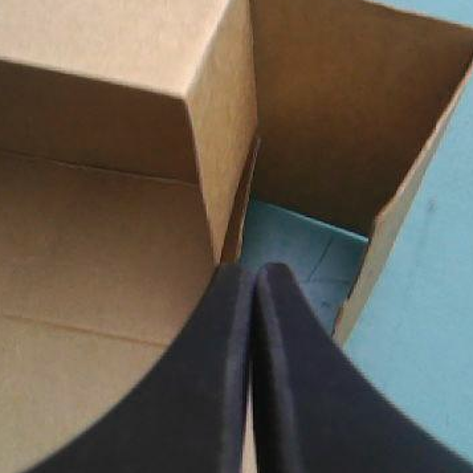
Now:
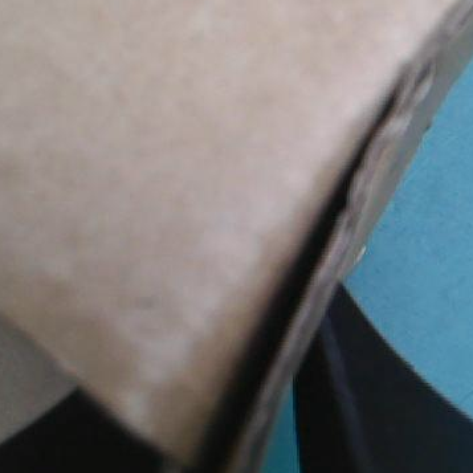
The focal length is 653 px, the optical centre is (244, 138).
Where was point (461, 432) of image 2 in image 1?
on the gripper
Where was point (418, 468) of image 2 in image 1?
on the gripper
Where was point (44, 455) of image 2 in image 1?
on the gripper
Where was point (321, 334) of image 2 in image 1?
on the gripper
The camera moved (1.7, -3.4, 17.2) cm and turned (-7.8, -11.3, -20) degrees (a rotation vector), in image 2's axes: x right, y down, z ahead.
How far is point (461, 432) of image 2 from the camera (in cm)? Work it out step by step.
Match in image 1: it moves with the camera, so can't triangulate
Depth by eye ≈ 7.0 cm
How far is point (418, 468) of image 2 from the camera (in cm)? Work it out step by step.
Match in image 1: it moves with the camera, so can't triangulate
Depth by eye ≈ 6.2 cm
